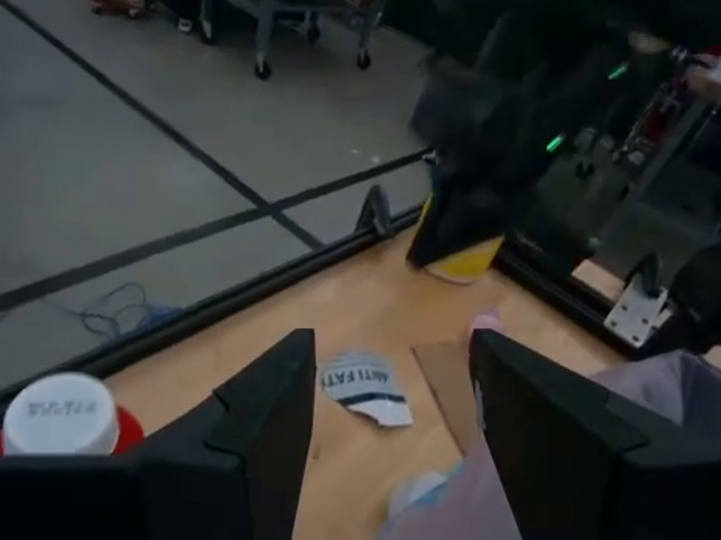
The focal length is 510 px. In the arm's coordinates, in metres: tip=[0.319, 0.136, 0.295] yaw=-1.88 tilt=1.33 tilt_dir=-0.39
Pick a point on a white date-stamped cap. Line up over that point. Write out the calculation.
White date-stamped cap: pixel (59, 420)
Going straight down, the gripper lands: below the picture
Error right in the picture ≈ -0.093 m
Error up in the picture ≈ 0.046 m
Picture right, in the arm's axes = (cos(yaw), sin(yaw)) = (cos(-1.88), sin(-1.88)) = (-0.304, -0.953)
Picture up, in the arm's axes = (-sin(yaw), cos(yaw)) = (0.953, -0.304)
Move = error right × picture right + error up × picture up = -0.093 × (-0.304, -0.953) + 0.046 × (0.953, -0.304) = (0.072, 0.075) m
Goal = tip + move = (0.319, 0.136) + (0.072, 0.075) = (0.391, 0.211) m
Length of the move = √(0.072² + 0.075²) = 0.104 m
Lined up before moving (within 0.02 m)? 0.104 ≥ 0.02, so no
